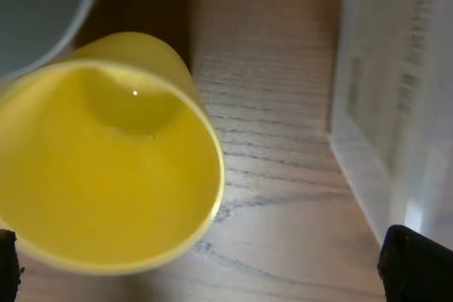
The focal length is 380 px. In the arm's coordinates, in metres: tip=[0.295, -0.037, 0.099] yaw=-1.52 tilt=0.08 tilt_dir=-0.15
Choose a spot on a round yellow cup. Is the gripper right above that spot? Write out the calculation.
Round yellow cup: pixel (97, 169)
Going straight down, the gripper lands at: (187, 108)
Gap right in the picture: about -0.041 m
Gap up in the picture: about -0.020 m
Picture right, in the arm's axes = (cos(yaw), sin(yaw)) = (cos(-1.52), sin(-1.52)) = (0.051, -0.999)
Picture up, in the arm's axes = (-sin(yaw), cos(yaw)) = (0.999, 0.051)
Move = gap right * picture right + gap up * picture up = -0.041 * (0.051, -0.999) + (-0.020) * (0.999, 0.051) = (-0.022, 0.040) m
Target = tip + move = (0.295, -0.037) + (-0.022, 0.040) = (0.273, 0.003) m
Distance to move = sqrt((-0.022)^2 + 0.040^2) = 0.046 m
Lined up (within 0.02 m)? 0.046 >= 0.02, so no
